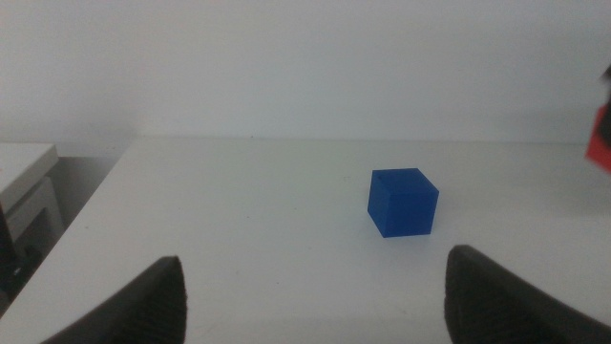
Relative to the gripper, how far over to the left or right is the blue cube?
92mm to the right.

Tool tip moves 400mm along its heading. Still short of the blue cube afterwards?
No.

